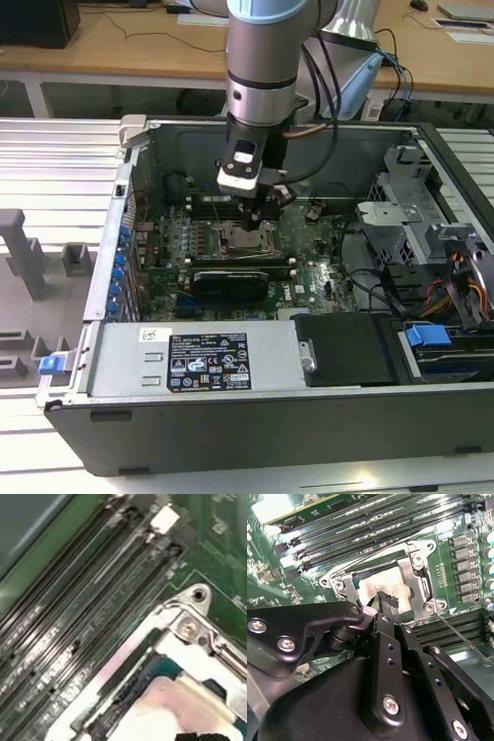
The camera is separated from the spot at pixel <236, 560> by 18.6 centimetres.
The camera is separated from the spot at pixel <9, 563> by 18.9 centimetres.
The camera is separated from the spot at pixel <197, 500> by 18.5 centimetres.
